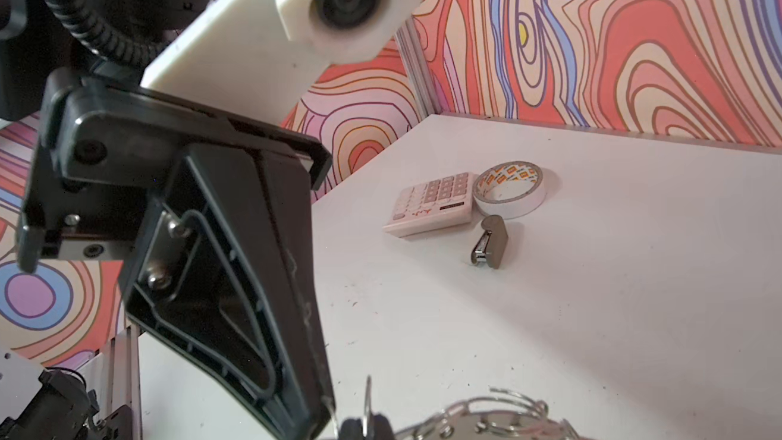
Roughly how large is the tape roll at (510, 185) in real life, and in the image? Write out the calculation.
True size ≈ 8.8 cm
Opposite edges: (474, 198), (543, 182)
Apparent size = √((543 - 474)² + (198 - 182)²) = 71 px
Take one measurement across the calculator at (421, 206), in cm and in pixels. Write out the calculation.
True size ≈ 11.8 cm
Opposite edges: (390, 213), (472, 196)
Apparent size = √((472 - 390)² + (213 - 196)²) = 84 px
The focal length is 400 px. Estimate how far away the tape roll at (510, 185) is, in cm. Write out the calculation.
Depth = focal length × true size / apparent size = 400 × 8.8 / 71 = 49.6 cm
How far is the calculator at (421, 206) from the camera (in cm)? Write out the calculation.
Depth = focal length × true size / apparent size = 400 × 11.8 / 84 = 56.2 cm
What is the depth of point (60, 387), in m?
0.404
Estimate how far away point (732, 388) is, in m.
0.279
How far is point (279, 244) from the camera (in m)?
0.119
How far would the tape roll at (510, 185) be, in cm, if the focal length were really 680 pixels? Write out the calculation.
Depth = focal length × true size / apparent size = 680 × 8.8 / 71 = 84.3 cm
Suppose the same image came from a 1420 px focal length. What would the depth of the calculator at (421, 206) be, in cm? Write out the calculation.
Depth = focal length × true size / apparent size = 1420 × 11.8 / 84 = 199.5 cm
